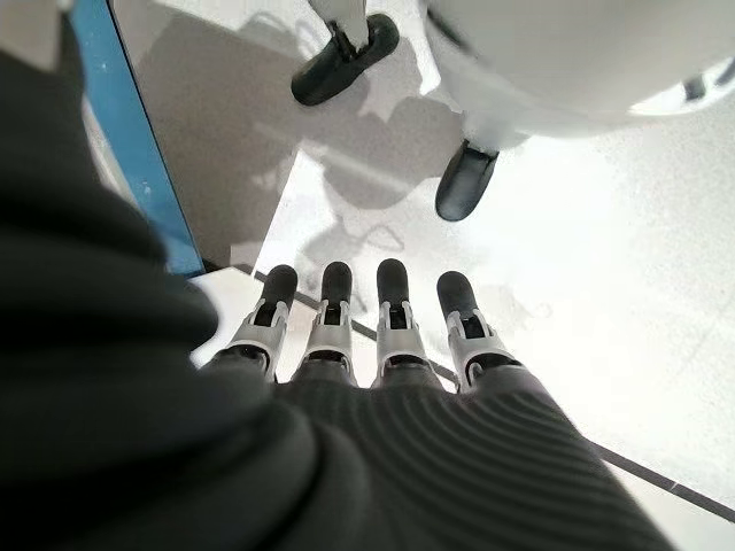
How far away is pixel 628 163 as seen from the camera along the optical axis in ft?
1.591

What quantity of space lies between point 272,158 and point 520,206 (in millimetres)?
419

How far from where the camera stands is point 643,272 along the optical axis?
0.504 meters

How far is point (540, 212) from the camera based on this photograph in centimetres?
52.5

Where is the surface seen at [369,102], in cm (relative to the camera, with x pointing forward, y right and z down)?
(55.7, 5.1, -28.4)

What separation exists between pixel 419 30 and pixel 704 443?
0.780 m

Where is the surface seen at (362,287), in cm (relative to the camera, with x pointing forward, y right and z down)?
(60.1, 4.3, 1.7)

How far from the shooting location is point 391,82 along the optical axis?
0.543 meters

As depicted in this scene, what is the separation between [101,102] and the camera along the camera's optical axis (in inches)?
10.70

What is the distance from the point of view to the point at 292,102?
1.931ft

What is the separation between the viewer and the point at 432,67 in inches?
20.64

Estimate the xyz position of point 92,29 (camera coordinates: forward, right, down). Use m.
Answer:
(0.239, -0.173, -0.175)

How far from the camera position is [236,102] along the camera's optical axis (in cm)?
61.5

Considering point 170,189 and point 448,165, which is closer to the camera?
point 170,189

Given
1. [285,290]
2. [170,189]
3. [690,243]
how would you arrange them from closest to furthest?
[285,290]
[170,189]
[690,243]

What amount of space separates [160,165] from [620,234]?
0.616 meters

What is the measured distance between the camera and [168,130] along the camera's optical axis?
66.1 cm

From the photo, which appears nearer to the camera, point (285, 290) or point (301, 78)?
point (285, 290)

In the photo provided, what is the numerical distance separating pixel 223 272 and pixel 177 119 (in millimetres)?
338

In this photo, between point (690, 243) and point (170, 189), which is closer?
point (170, 189)

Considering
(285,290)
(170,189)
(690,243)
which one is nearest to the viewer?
(285,290)

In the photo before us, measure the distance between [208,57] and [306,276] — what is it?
0.427 metres

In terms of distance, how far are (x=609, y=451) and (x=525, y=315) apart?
261 mm
